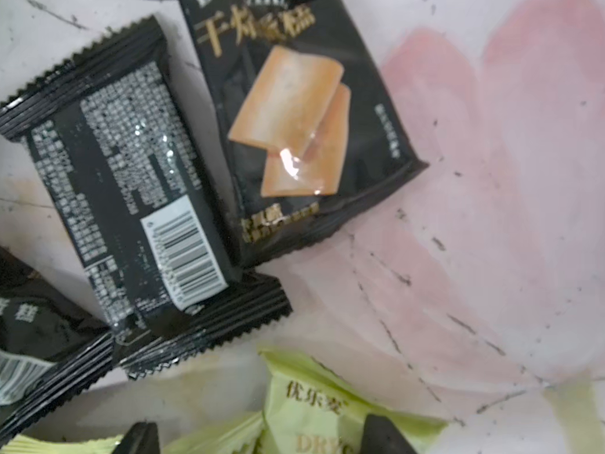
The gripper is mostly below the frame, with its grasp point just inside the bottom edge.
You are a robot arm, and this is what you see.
Prompt: Determine whether the packet at pixel <317, 150> is within 50mm of the end-effector fingertips. Answer yes or no.
Response: no

